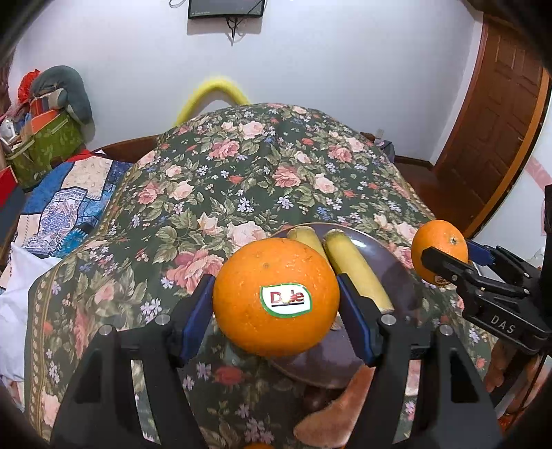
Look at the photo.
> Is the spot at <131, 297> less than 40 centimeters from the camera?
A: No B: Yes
B: Yes
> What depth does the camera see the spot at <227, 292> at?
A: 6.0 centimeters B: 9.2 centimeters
B: 9.2 centimeters
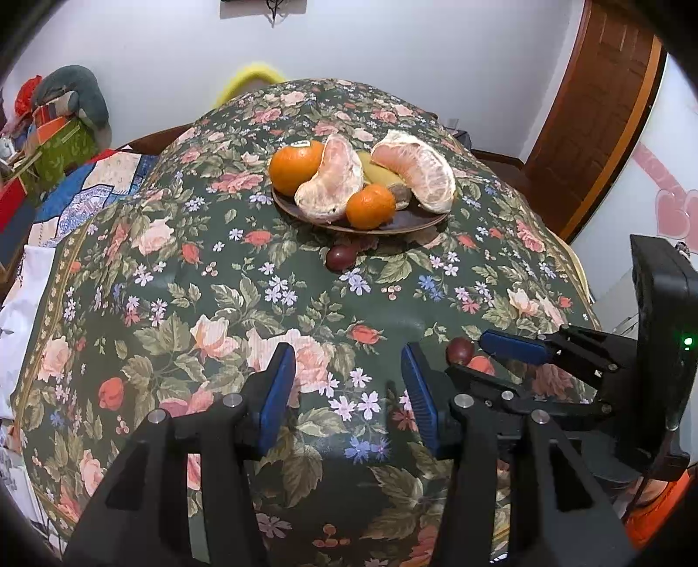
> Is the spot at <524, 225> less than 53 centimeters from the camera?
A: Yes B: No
A: Yes
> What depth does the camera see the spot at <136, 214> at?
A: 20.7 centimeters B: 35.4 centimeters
A: 20.7 centimeters
